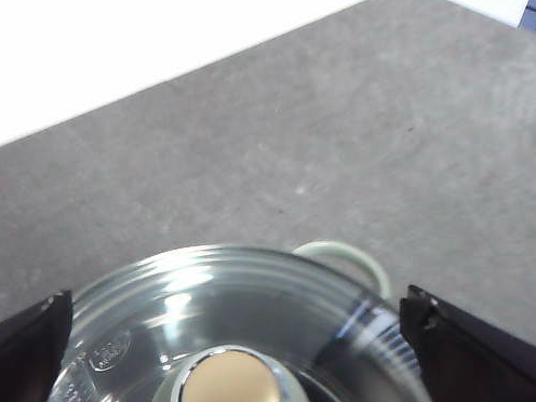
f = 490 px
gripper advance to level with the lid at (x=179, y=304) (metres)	0.15
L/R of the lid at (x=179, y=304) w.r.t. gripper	left
